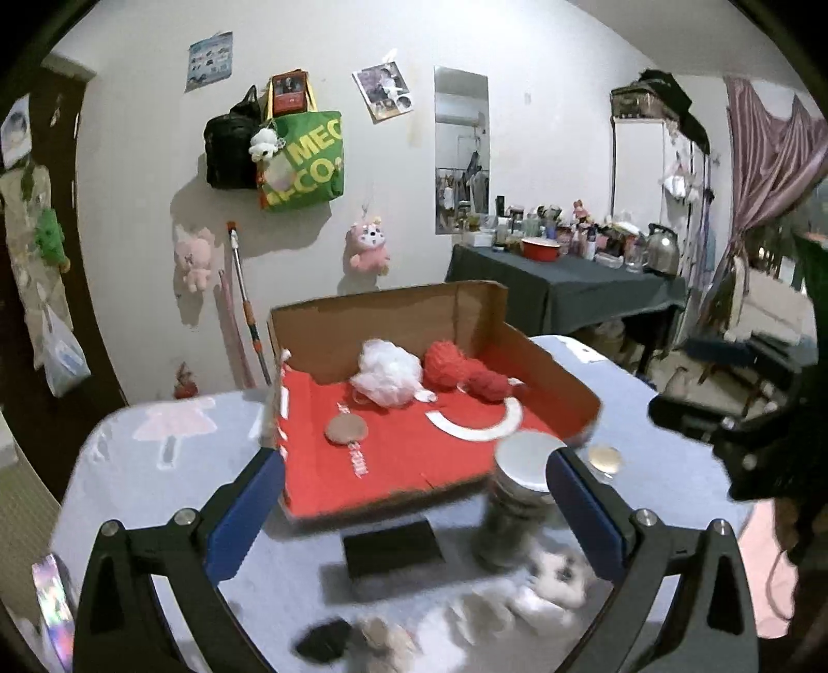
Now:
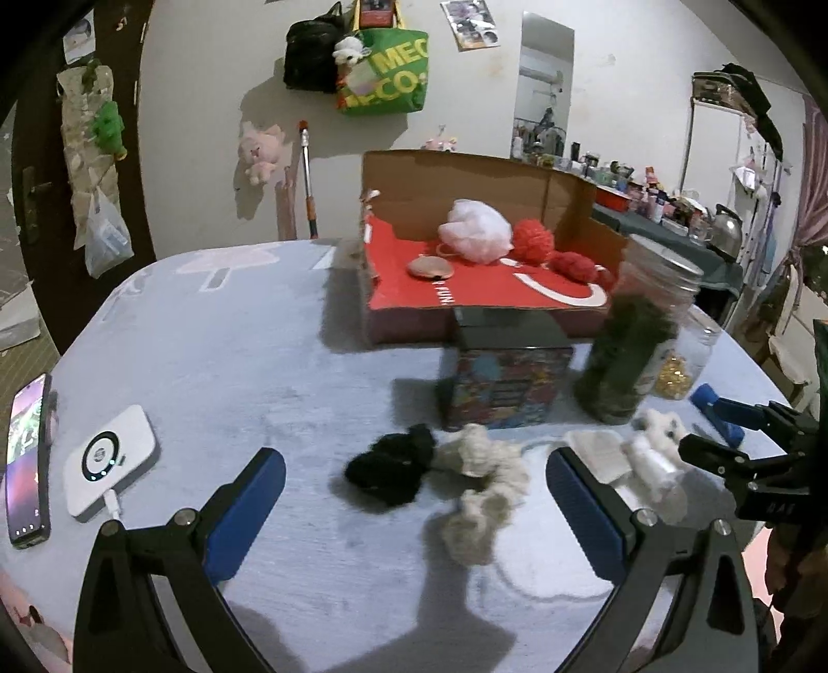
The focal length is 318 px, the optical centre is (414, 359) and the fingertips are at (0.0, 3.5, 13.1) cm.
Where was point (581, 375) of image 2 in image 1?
[477, 531]
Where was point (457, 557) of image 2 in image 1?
out of view
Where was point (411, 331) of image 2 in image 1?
[330, 517]
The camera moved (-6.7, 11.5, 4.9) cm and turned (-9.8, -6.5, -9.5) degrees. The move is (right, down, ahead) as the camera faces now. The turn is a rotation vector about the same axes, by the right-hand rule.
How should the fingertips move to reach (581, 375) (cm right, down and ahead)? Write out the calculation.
In image 1: (477, 531)
Lens distortion: too large to triangulate
Estimated depth ≈ 22.1 cm
Right of the camera ≈ 12.8 cm
Down from the camera ≈ 1.3 cm
Offset = (right, down, depth) - fingertips = (12.8, 1.3, 22.1) - (0.0, 3.5, 13.1) = (12.8, -2.2, 9.0) cm
If I closed now, would that point be between the fingertips? no
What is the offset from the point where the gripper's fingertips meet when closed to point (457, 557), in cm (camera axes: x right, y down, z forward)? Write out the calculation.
In image 1: out of view, so can't triangulate
Estimated depth ≈ 12.2 cm
Right of the camera ≈ 1.9 cm
Down from the camera ≈ 8.9 cm
Offset = (right, down, depth) - fingertips = (1.9, 8.9, 12.2) - (0.0, 3.5, 13.1) = (1.9, 5.4, -0.9) cm
If I closed now, would that point be between the fingertips? no
